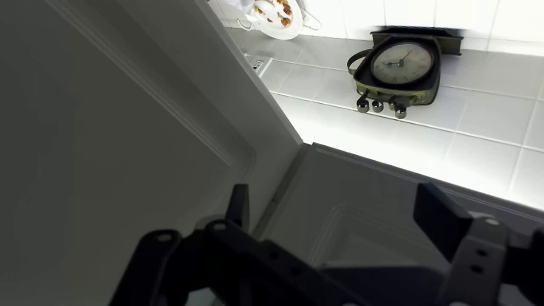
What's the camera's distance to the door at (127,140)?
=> 22.3 centimetres.
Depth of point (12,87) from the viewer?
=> 16.7 centimetres.
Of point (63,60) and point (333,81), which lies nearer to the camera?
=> Point (63,60).
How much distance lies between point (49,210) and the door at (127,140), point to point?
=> 6.5 centimetres.
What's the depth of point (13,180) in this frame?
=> 18.0 centimetres.
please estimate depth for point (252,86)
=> 29.6 centimetres.
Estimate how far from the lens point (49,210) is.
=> 19.9 centimetres.
